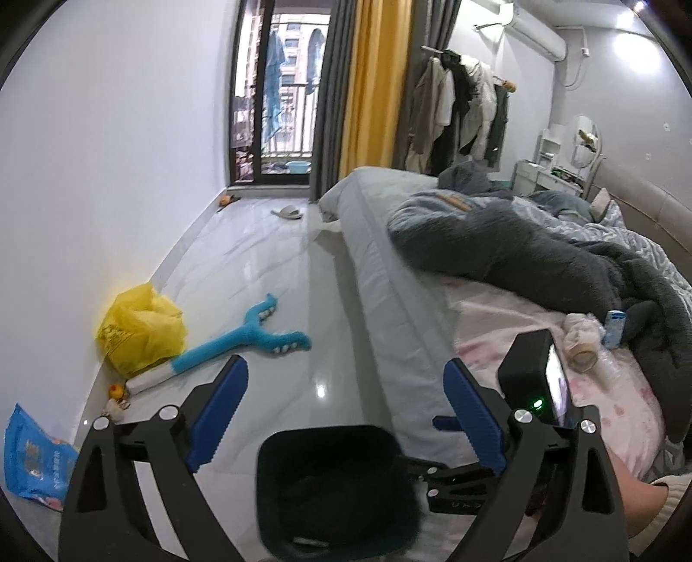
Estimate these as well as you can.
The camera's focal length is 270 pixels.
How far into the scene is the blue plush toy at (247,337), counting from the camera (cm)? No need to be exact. approx. 81 cm
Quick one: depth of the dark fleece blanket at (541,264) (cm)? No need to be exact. approx. 40 cm
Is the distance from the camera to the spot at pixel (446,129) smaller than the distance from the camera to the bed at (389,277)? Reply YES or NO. NO
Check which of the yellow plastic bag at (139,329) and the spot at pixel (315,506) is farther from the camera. the yellow plastic bag at (139,329)
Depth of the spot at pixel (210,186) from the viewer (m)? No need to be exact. approx. 1.60 m
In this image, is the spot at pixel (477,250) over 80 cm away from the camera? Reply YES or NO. NO
